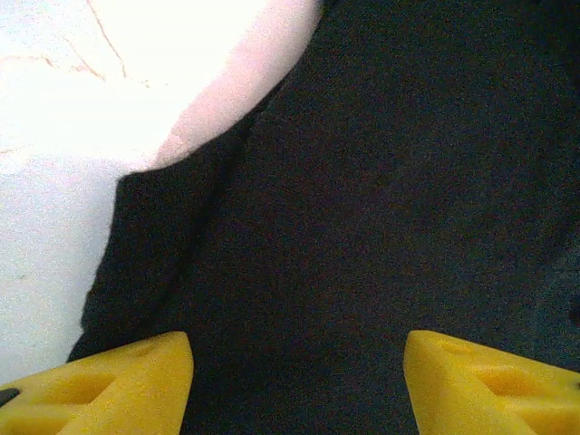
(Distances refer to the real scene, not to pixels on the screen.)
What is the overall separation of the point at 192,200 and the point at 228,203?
0.039ft

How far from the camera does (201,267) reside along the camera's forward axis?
0.354ft

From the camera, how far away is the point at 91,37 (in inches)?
3.30

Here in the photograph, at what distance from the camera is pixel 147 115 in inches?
3.58

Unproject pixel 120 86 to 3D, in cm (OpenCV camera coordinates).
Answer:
(-4.2, -3.2, 8.7)

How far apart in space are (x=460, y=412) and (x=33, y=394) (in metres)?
0.076

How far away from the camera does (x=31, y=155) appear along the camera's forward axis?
7.8 cm

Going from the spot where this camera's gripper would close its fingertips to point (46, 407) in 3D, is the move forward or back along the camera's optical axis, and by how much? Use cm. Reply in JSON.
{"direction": "back", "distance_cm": 3.4}

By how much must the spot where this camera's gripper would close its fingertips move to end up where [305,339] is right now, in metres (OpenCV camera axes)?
(0.004, 0.010, 0.038)

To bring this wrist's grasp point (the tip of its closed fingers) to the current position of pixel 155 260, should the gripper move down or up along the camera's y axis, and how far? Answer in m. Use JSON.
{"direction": "up", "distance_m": 0.023}

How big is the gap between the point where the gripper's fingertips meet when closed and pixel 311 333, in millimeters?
40

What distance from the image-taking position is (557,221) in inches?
8.45

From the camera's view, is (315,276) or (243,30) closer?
(243,30)

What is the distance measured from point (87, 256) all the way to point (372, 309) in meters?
0.107

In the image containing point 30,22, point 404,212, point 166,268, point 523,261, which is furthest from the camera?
point 523,261

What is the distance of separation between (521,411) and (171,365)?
0.228 feet

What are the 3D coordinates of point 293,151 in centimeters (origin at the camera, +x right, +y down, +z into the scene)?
(0.1, -2.2, 12.0)

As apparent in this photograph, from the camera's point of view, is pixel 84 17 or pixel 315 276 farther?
pixel 315 276

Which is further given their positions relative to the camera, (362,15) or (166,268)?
(362,15)

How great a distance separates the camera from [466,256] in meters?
0.177

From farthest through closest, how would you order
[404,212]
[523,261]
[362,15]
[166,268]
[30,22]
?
[523,261] → [404,212] → [362,15] → [166,268] → [30,22]

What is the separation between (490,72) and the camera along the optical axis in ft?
0.569

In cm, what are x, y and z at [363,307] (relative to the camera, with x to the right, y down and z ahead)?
(3.0, 3.7, 14.4)

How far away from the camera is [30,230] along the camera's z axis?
79 mm

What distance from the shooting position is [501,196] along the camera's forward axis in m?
0.191

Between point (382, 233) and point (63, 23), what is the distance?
0.402 feet

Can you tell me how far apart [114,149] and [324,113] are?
6.8 cm
